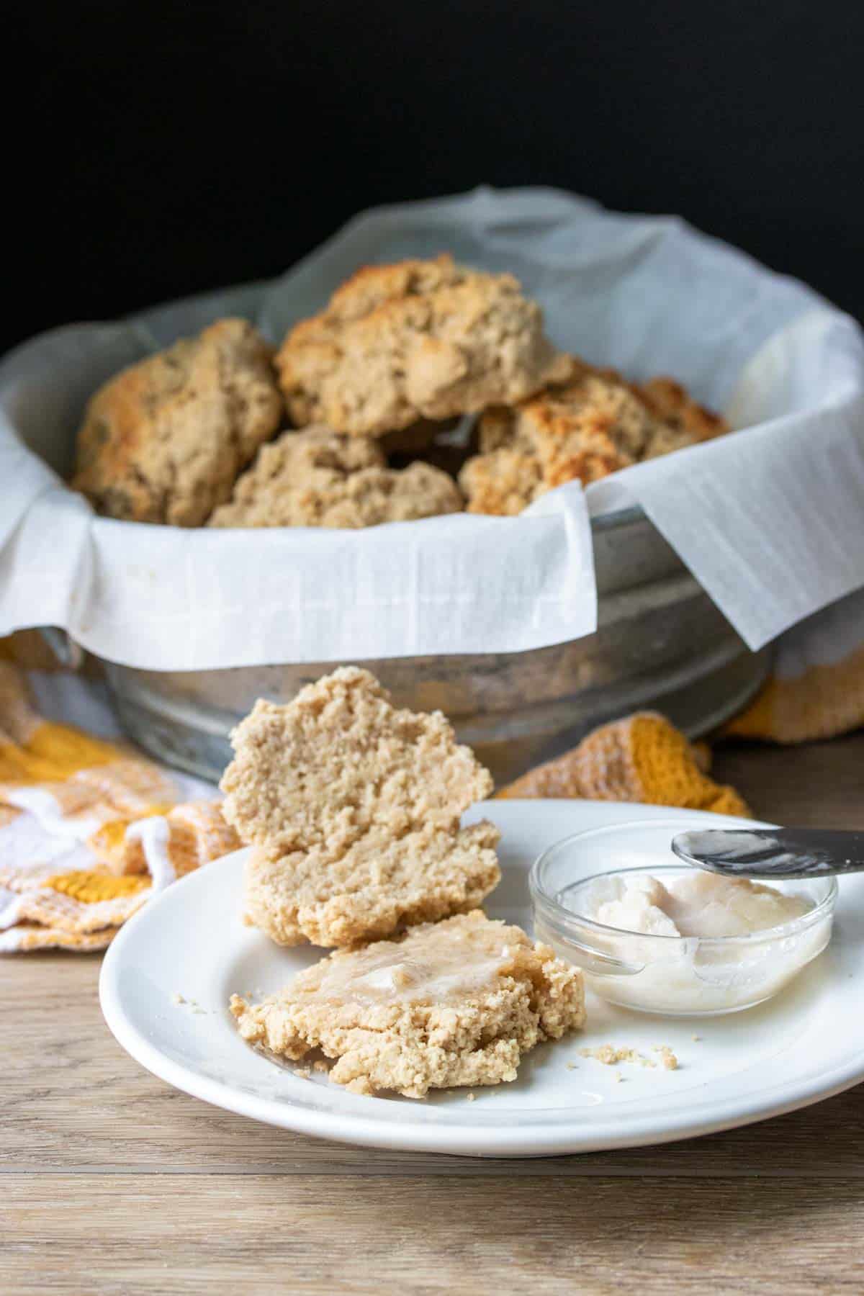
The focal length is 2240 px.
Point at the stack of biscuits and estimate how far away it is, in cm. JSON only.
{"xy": [374, 415], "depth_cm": 68.2}
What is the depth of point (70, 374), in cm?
80.1
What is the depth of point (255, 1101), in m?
0.466
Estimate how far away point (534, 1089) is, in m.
0.491
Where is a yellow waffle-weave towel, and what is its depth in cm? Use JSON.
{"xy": [632, 769], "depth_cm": 63.4}
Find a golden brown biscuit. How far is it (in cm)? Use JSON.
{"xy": [423, 1009], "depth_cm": 48.7}
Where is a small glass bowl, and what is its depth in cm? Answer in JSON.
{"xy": [666, 957], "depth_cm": 50.3}
